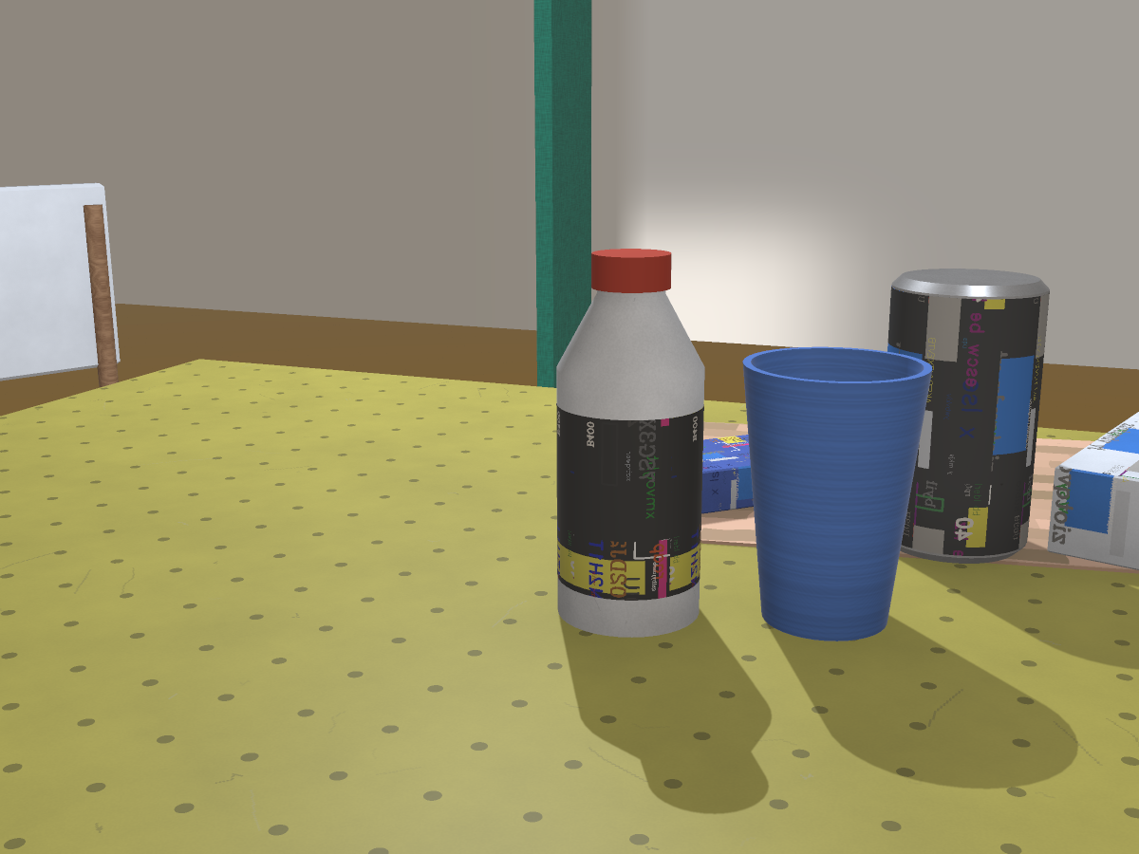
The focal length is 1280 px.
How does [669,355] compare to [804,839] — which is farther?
[669,355]

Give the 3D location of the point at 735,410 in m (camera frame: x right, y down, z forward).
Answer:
(0.110, -0.011, 0.847)

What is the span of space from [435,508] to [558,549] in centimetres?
15.5

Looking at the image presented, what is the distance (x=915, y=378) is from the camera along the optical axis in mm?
455

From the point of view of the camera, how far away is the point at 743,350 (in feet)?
16.869

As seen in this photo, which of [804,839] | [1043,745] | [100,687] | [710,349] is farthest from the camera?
[710,349]

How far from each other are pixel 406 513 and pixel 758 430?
0.224 metres

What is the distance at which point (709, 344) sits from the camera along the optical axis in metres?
5.266

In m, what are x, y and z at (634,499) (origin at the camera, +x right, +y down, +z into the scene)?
(0.024, 0.027, 0.472)

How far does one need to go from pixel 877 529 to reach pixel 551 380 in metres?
2.829

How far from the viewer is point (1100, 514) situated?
0.554 metres

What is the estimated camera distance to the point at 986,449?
541mm

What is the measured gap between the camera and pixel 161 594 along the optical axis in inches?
20.84

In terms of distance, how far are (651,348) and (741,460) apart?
0.622 ft

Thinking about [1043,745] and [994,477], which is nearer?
[1043,745]

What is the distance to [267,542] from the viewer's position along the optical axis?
0.593 m

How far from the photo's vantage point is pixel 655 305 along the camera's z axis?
1.545 feet
